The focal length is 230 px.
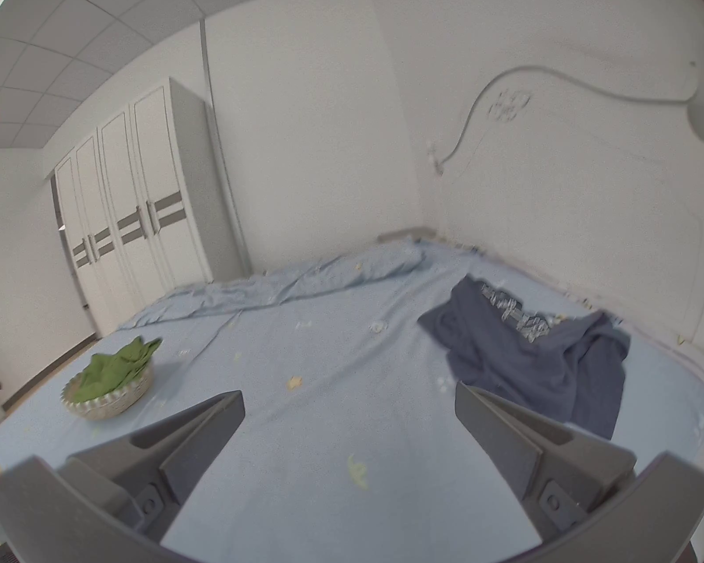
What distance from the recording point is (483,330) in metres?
0.416

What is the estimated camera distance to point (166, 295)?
3.803 feet

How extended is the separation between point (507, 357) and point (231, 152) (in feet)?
7.054

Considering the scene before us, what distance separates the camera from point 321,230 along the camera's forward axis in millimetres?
1859

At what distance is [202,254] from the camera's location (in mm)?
1349

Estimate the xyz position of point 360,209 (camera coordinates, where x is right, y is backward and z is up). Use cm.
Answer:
(7.0, -182.1, 58.5)

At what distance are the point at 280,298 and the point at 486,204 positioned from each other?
3.003 feet

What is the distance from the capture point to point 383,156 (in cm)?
169.7

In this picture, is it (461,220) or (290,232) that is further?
(290,232)

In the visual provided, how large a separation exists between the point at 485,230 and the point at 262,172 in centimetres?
166.8

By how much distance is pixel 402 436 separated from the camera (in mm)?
275

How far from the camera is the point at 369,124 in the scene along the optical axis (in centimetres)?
160.9

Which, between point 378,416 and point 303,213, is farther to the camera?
point 303,213

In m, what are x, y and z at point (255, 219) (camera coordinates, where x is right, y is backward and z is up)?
(-0.813, -1.795, 0.527)

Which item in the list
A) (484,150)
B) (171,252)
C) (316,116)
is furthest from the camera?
(316,116)

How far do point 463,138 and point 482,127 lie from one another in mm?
155

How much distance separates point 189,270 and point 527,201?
1875mm

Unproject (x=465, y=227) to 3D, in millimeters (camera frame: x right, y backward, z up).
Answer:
(566, -1055, 266)

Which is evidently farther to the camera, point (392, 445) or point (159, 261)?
point (159, 261)

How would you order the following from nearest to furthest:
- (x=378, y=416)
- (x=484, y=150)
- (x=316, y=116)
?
(x=378, y=416) → (x=484, y=150) → (x=316, y=116)

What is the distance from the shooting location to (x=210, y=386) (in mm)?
433

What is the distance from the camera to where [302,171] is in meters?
1.700

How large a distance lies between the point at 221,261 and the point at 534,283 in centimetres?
181.7
